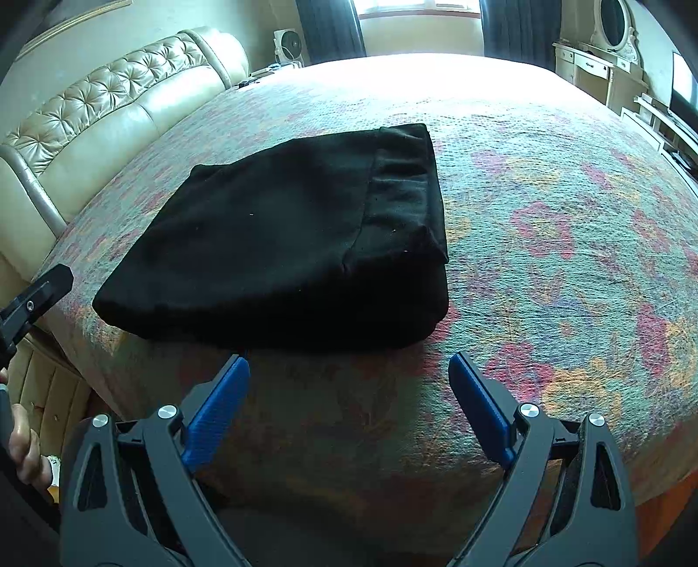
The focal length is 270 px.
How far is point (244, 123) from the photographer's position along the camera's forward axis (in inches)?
18.17

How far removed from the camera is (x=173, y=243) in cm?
16.7

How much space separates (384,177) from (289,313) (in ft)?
0.321

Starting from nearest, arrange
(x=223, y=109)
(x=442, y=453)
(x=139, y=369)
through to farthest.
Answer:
(x=442, y=453) → (x=139, y=369) → (x=223, y=109)

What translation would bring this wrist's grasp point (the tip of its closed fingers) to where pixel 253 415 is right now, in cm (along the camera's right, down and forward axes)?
(-5.4, 3.8, 0.1)

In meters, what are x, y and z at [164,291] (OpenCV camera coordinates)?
(-0.118, 0.005, 0.142)

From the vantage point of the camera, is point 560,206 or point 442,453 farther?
point 560,206

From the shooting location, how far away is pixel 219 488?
10.6 centimetres

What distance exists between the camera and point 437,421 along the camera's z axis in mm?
112

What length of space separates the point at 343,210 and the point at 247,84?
151.2cm

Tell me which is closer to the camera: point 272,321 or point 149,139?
point 272,321

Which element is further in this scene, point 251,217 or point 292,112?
point 292,112

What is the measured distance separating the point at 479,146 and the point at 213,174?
0.291 m

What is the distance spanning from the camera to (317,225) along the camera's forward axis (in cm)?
14.4

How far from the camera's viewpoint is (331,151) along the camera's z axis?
183 mm

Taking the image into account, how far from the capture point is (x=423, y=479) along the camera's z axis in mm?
96

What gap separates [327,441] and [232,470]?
2.38 inches

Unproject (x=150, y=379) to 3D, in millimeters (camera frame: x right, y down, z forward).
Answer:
(-141, 69, 143)

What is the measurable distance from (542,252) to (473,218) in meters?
0.061

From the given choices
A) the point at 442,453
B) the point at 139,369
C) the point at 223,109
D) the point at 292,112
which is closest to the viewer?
the point at 442,453

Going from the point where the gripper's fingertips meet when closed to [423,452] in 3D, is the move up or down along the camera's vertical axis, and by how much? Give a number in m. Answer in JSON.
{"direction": "down", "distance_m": 0.044}

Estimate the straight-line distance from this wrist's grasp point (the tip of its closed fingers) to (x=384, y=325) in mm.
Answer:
23

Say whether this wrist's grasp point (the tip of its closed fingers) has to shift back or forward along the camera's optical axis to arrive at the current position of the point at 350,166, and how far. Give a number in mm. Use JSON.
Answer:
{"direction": "forward", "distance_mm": 39}

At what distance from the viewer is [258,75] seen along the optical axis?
4.117 ft

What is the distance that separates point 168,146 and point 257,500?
87.2 cm

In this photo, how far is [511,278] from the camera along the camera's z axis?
0.494 feet

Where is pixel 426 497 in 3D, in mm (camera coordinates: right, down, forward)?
(37, 100, 90)
